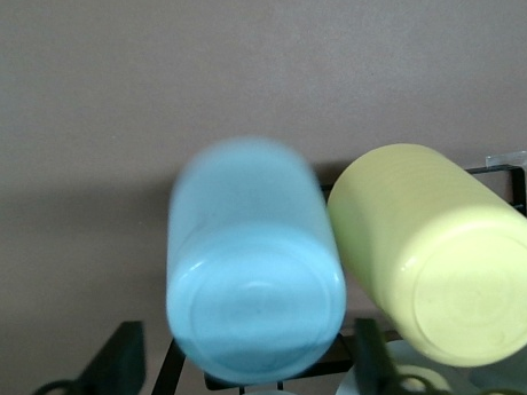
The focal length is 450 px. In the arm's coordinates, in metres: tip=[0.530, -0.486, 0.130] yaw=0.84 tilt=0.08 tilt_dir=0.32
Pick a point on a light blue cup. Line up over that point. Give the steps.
Light blue cup: pixel (256, 297)
Going straight down, the gripper lands at: (250, 335)
Error right in the picture: about 0.002 m
Error up in the picture: about 0.023 m
Picture right, in the arm's axes = (cos(yaw), sin(yaw)) = (cos(0.84), sin(0.84)) = (0.667, 0.745)
Picture up, in the arm's axes = (-sin(yaw), cos(yaw)) = (-0.745, 0.667)
Move = error right * picture right + error up * picture up = 0.002 * (0.667, 0.745) + 0.023 * (-0.745, 0.667) = (-0.016, 0.017) m
Target = tip + move = (0.530, -0.486) + (-0.016, 0.017) = (0.514, -0.469) m
Distance to move = sqrt((-0.016)^2 + 0.017^2) = 0.023 m
Lined up before the move (within 0.02 m)? 0.023 >= 0.02, so no
